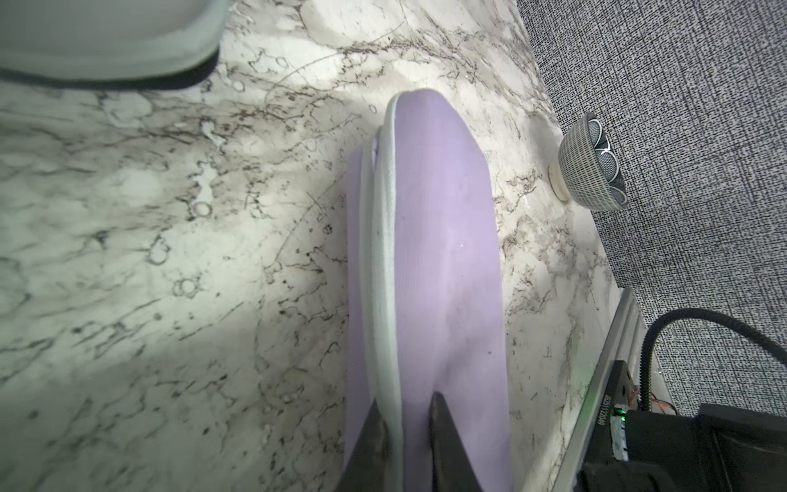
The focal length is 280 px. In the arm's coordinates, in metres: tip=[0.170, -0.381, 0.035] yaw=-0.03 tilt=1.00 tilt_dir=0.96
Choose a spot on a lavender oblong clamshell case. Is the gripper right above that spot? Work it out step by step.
Lavender oblong clamshell case: pixel (443, 256)
Going straight down, the gripper lands at: (402, 406)
Offset right in the image ≈ 0.010 m
Offset up in the image ≈ 0.049 m
Image right, in the arm's axes = (cos(yaw), sin(yaw)) = (cos(-0.03), sin(-0.03)) = (1.000, -0.030)
Image up, in the arm's axes = (-sin(yaw), cos(yaw)) = (0.030, 1.000)
Move = offset right × image right + offset up × image up = 0.010 × (1.000, -0.030) + 0.049 × (0.030, 1.000) = (0.011, 0.049) m
New position = tip + move = (0.170, -0.381) + (0.011, 0.049) = (0.181, -0.332) m
Length of the move = √(0.011² + 0.049²) = 0.050 m
Lined up (within 0.02 m)? 0.050 ≥ 0.02, so no
